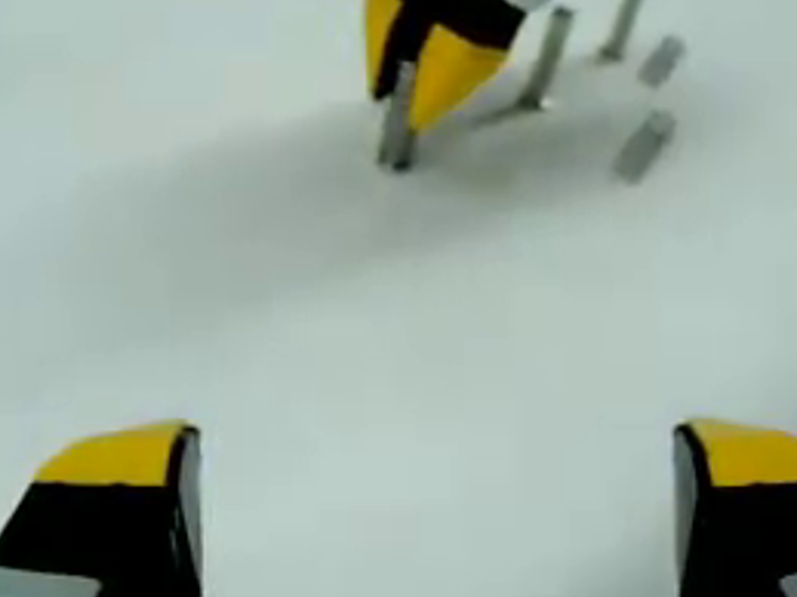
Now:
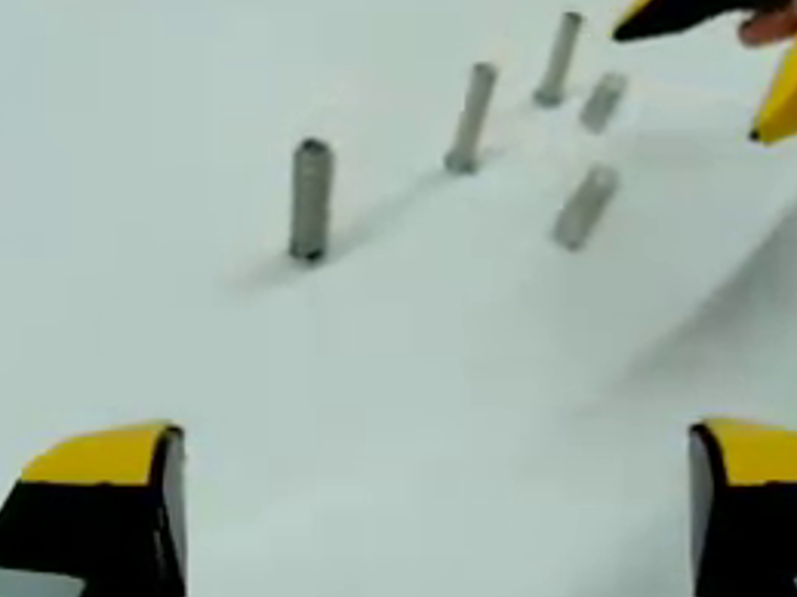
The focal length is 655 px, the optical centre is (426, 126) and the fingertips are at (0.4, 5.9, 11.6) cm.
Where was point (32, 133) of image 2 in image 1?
[115, 54]
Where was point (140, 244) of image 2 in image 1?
[216, 161]
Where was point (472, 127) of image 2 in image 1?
[543, 72]
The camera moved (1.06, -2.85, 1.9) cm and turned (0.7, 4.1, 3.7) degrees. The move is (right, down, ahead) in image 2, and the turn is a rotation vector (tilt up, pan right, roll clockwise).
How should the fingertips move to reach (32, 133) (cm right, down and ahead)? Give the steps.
In image 1: (115, 54)
Lens distortion: too large to triangulate
Depth by eye ≈ 28.5 cm
Right of the camera ≈ -19.7 cm
Down from the camera ≈ 0.4 cm
Offset = (right, down, depth) − fingertips = (-19.7, 0.4, 28.5) − (0.4, 5.9, 11.6) = (-20.1, -5.5, 16.9) cm
Between the fingers? no
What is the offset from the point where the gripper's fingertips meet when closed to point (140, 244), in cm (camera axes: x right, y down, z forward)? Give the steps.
In image 1: (216, 161)
Lens distortion: too large to triangulate
Depth by eye ≈ 25.0 cm
Right of the camera ≈ -11.9 cm
Down from the camera ≈ 4.9 cm
Offset = (right, down, depth) − fingertips = (-11.9, 4.9, 25.0) − (0.4, 5.9, 11.6) = (-12.3, -1.0, 13.4) cm
Between the fingers? no
